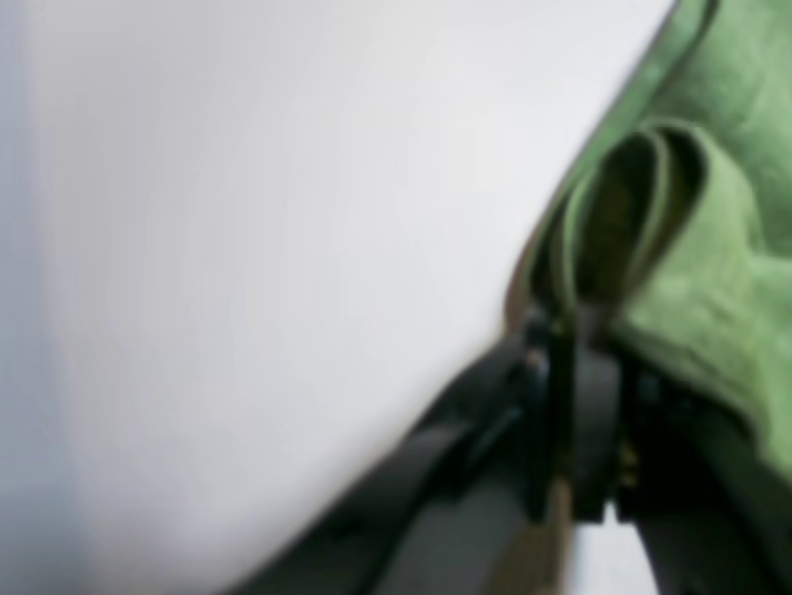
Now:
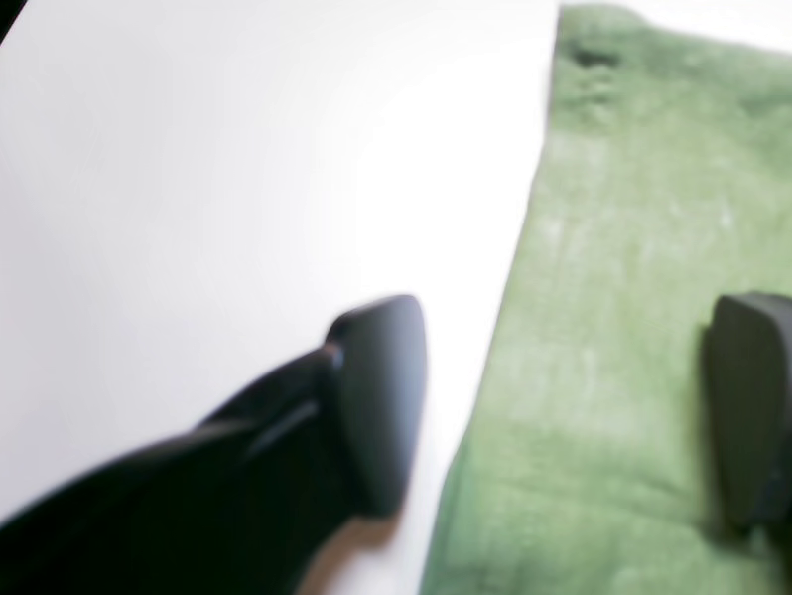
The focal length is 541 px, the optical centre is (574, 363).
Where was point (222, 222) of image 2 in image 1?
out of view
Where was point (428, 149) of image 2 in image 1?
out of view
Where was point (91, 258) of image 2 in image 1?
out of view
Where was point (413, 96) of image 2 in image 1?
out of view
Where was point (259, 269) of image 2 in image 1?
out of view
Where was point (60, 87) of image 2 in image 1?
out of view
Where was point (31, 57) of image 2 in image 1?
out of view
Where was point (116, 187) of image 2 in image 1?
out of view
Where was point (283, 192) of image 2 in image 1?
out of view
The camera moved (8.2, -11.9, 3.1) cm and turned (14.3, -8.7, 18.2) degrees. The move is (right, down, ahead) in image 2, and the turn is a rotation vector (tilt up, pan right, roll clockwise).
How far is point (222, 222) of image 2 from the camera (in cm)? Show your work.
In image 1: out of view, so can't triangulate
Depth: about 13.6 cm
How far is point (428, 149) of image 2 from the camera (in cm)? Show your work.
In image 1: out of view, so can't triangulate
Depth: about 13.5 cm
